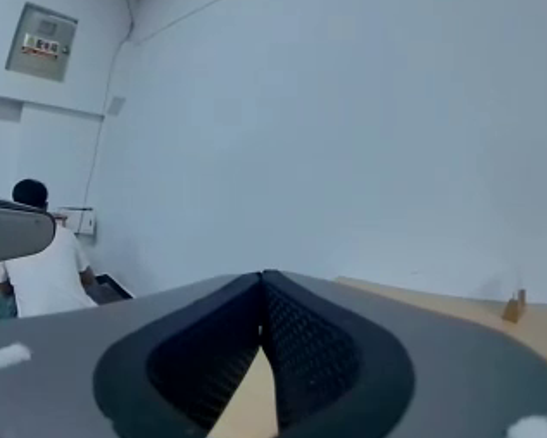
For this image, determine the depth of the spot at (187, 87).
about 125 cm
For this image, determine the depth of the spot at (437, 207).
about 72 cm
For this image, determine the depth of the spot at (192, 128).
about 125 cm
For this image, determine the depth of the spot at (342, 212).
about 89 cm
